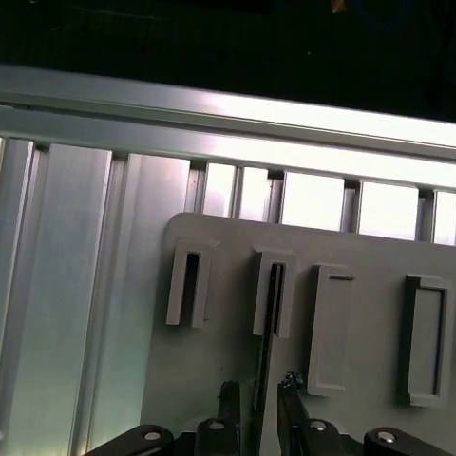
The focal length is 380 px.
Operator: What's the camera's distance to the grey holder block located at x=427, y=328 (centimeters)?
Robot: 17 cm.
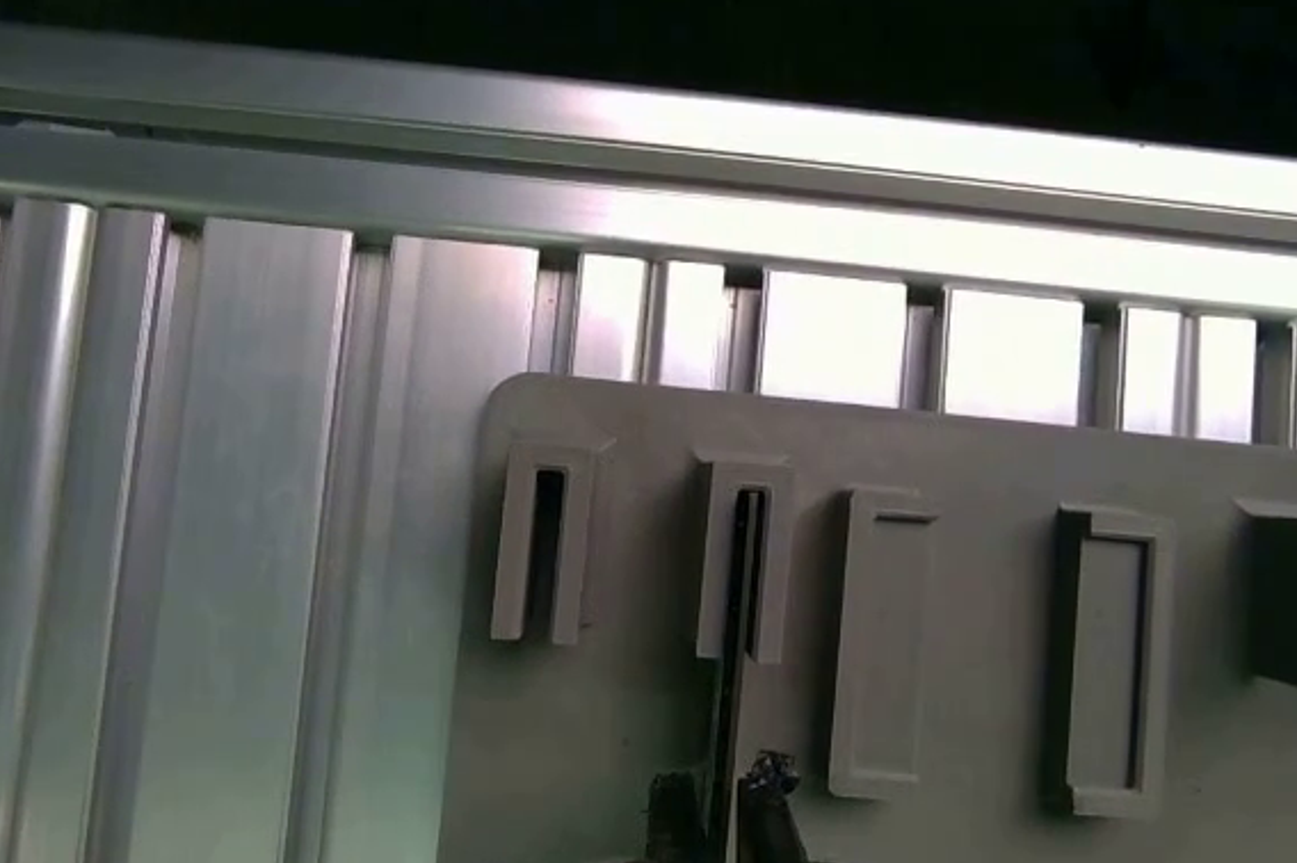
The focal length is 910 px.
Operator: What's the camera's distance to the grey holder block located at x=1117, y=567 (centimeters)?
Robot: 18 cm.
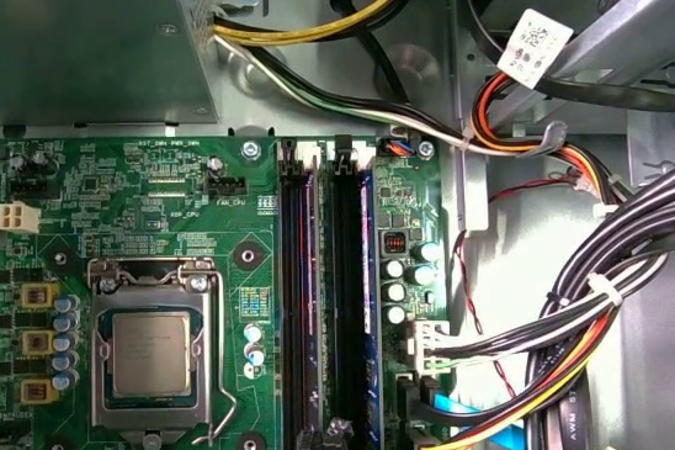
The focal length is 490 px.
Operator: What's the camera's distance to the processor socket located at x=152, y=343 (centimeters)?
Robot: 19 cm.
